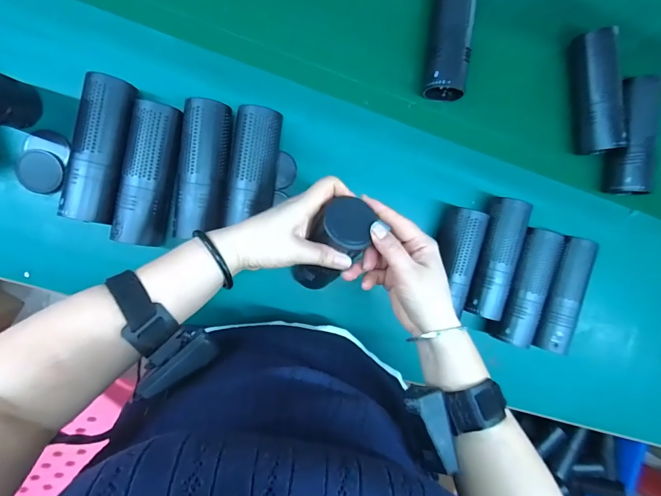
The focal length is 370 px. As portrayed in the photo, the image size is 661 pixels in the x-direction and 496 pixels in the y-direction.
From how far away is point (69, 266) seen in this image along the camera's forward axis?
476mm

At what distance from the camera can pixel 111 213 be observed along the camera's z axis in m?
0.431

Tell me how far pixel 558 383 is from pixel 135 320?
1.507 meters

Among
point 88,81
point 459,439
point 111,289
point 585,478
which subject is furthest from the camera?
point 585,478

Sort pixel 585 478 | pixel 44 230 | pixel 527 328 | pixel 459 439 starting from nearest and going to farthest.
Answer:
pixel 459 439, pixel 44 230, pixel 527 328, pixel 585 478

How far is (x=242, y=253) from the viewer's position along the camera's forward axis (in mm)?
335

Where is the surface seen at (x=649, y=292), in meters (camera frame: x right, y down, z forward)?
(0.680, 0.094, 0.797)

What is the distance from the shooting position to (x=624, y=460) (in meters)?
1.087

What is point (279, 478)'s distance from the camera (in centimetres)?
16.8

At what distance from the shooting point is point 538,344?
1.718 ft

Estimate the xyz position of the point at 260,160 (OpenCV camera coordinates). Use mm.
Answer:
(-83, -104, 443)

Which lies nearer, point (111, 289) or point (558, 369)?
point (111, 289)

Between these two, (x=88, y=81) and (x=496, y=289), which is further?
(x=496, y=289)

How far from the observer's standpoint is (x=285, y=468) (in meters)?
0.174

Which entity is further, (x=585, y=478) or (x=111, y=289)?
(x=585, y=478)

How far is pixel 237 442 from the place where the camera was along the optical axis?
0.180 m

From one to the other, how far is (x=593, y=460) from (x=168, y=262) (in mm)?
1416

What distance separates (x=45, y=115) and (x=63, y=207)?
139 millimetres

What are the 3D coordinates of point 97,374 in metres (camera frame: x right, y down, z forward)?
(-0.173, 0.094, 0.278)

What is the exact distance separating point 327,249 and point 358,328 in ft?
0.654

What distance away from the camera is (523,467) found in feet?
1.026

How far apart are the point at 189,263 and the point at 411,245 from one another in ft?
0.667

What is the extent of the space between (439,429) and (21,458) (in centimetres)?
29.4
